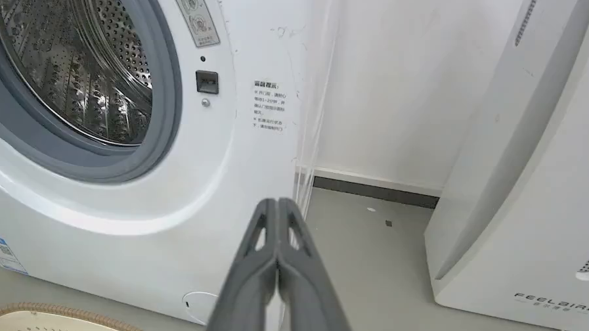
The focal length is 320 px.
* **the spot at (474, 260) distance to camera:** 57.4cm
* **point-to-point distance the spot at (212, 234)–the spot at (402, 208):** 67.0cm
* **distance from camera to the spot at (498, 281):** 59.2cm
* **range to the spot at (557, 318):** 62.1cm
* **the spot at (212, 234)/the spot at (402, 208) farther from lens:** the spot at (402, 208)
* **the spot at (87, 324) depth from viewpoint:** 43.4cm
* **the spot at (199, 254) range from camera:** 44.6cm
